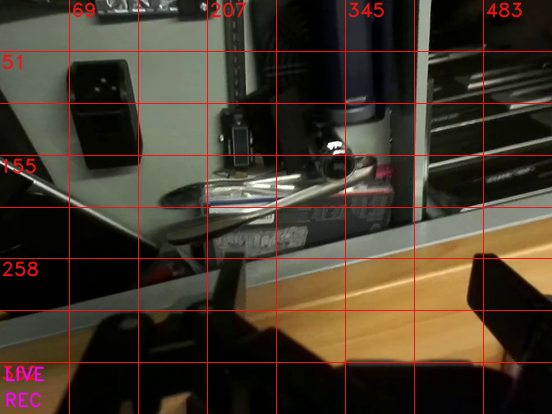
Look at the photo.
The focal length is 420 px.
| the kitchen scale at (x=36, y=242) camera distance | 40.2 centimeters |
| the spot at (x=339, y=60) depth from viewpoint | 35.2 centimeters |
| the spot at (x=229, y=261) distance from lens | 14.6 centimeters |
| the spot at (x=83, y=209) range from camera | 40.1 centimeters |
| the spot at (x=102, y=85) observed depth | 35.4 centimeters |
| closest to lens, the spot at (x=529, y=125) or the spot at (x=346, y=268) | the spot at (x=346, y=268) |
